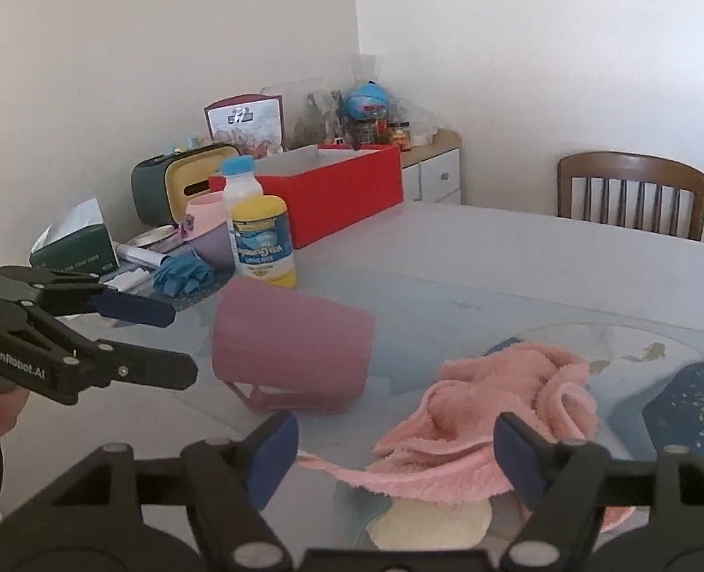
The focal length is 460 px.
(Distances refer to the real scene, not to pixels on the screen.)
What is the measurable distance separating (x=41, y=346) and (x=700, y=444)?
0.40m

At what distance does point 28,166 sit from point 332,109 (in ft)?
2.79

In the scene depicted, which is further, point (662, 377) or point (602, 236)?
point (602, 236)

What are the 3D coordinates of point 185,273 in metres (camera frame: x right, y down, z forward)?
(-0.219, -0.018, 0.586)

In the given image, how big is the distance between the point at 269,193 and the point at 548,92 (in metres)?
0.98

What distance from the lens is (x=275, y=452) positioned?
109 millimetres

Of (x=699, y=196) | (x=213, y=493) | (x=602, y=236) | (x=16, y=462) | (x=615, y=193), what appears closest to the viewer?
(x=213, y=493)

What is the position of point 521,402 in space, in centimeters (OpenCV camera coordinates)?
(9.0, 6.2, 23.1)

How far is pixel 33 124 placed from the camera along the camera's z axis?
68.1cm

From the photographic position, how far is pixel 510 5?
115.4cm

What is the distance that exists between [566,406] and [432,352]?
0.580 feet

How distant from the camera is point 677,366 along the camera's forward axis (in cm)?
32.9

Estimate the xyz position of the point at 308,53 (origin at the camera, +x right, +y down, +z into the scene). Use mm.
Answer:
(-141, -694, 1269)

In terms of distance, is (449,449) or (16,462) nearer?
(449,449)

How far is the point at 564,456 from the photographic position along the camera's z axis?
0.09 meters

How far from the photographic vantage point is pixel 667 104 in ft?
3.34

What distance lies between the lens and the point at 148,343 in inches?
18.89

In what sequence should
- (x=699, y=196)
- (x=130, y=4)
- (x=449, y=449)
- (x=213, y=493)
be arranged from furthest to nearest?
(x=699, y=196) → (x=130, y=4) → (x=449, y=449) → (x=213, y=493)

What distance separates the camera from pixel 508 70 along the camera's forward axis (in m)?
1.25

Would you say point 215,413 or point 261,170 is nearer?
point 215,413

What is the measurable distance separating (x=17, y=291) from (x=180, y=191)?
61.6cm

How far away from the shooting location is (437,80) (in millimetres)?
1379

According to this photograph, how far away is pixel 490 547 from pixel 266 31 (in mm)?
1262
